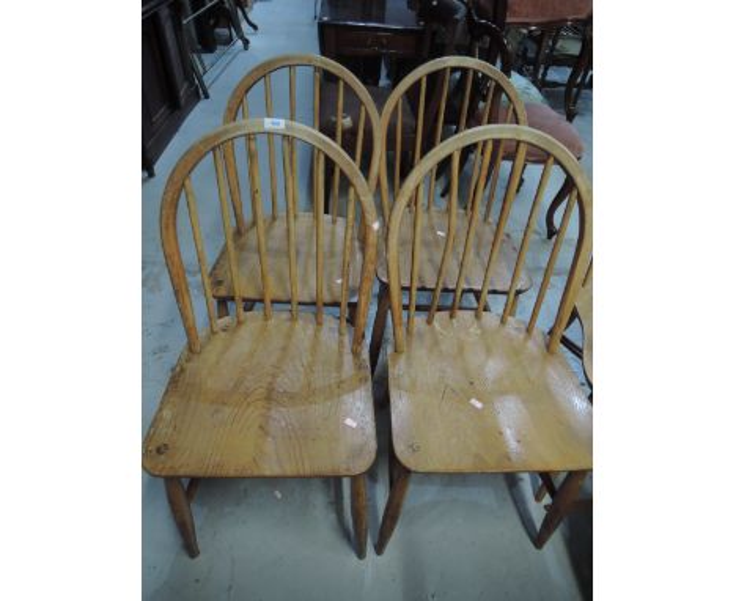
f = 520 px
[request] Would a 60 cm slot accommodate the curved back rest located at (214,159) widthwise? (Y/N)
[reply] Y
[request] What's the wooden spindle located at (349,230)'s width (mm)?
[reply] 13 mm
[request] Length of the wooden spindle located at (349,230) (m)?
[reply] 0.441 m
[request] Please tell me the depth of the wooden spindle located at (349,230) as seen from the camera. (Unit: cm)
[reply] 96.2 cm
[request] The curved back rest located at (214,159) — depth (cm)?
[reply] 94.8 cm
